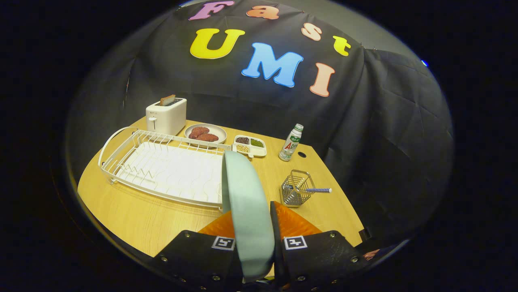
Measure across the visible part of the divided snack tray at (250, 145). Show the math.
True size ≈ 15.8 cm
Edge pixels: (233, 143), (266, 150)
Apparent size = √((266 - 233)² + (150 - 143)²) = 34 px
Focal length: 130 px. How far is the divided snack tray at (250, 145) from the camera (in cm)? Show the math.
Depth = focal length · true size / apparent size = 130 · 15.8 / 34 = 60.4 cm
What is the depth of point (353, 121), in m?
0.818
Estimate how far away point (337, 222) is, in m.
0.329
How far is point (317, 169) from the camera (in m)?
0.629
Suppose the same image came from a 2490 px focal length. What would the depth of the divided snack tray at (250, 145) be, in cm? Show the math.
Depth = focal length · true size / apparent size = 2490 · 15.8 / 34 = 1157.1 cm
